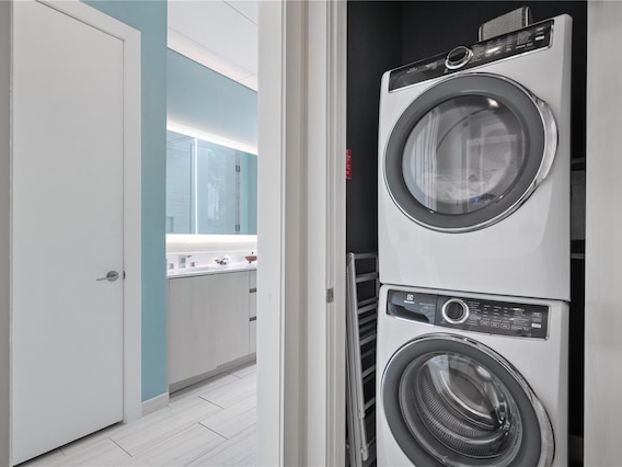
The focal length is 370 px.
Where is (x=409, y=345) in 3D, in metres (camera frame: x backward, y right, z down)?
(-1.17, 0.31, 0.36)

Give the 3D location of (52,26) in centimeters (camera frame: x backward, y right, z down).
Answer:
(-175, -120, -96)

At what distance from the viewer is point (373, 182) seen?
5.21 feet

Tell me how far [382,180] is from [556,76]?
572 mm

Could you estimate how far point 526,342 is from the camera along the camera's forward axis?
99 cm

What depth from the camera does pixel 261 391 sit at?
1237 mm

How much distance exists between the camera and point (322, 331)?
1.22m

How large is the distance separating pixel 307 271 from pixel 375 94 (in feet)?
2.72

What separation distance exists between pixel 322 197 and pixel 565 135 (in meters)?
0.71

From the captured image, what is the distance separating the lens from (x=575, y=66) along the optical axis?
133cm

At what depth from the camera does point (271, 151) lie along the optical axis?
122 centimetres

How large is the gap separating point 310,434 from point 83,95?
187cm

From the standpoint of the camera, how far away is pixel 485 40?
1186 millimetres

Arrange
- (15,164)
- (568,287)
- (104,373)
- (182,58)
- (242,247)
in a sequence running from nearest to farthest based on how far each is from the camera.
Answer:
(568,287) → (15,164) → (104,373) → (182,58) → (242,247)

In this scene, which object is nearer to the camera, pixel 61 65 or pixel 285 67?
pixel 285 67

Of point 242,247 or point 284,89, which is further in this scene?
point 242,247

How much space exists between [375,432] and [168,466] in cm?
95

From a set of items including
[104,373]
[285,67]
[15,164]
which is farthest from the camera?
[104,373]

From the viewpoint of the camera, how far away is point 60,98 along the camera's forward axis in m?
1.79

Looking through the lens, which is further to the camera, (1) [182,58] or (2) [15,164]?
(1) [182,58]

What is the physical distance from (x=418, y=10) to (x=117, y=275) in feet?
6.63

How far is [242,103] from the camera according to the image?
3.59 meters

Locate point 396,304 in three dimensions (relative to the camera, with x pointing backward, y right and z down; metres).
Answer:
(-1.26, 0.29, 0.24)
